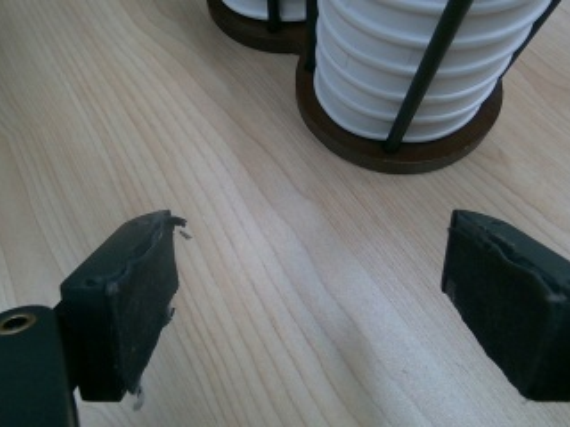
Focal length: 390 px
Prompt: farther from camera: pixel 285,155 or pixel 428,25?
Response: Looks like pixel 285,155.

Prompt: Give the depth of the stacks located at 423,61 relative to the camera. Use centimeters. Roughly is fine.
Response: Roughly 13 centimeters from the viewpoint.

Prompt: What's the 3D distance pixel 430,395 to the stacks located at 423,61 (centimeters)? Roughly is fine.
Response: Around 13 centimeters, point to point.

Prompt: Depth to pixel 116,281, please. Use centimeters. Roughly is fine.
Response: Around 7 centimeters.

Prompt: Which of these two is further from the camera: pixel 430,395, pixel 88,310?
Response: It's pixel 430,395.

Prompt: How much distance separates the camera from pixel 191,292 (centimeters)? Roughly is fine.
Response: Pixel 191,292 sits about 17 centimeters away.

